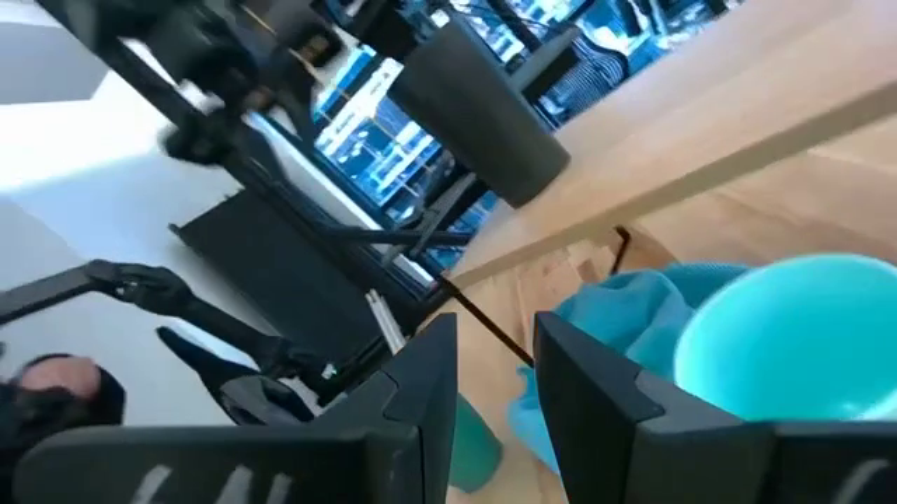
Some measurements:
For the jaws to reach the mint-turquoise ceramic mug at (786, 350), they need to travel 146 mm right, 63 mm down and 88 mm forward.
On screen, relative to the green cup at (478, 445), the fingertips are higher.
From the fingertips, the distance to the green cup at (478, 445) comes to 312 mm.
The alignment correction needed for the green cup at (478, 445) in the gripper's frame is 7 mm right and 234 mm down.
